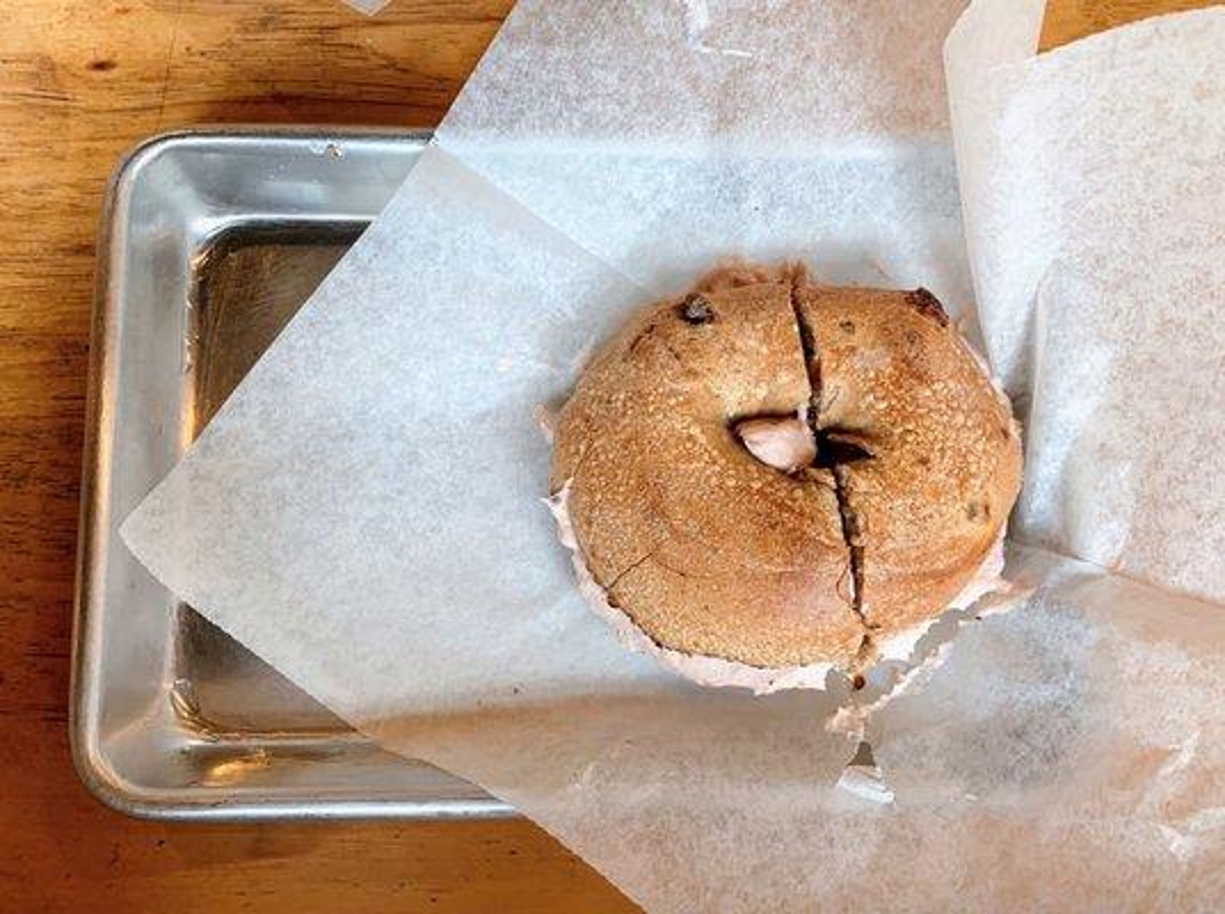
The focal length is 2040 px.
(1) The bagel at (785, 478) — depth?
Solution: approx. 447 mm
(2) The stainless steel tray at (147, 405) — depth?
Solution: approx. 503 mm
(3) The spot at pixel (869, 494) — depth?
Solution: approx. 445 mm
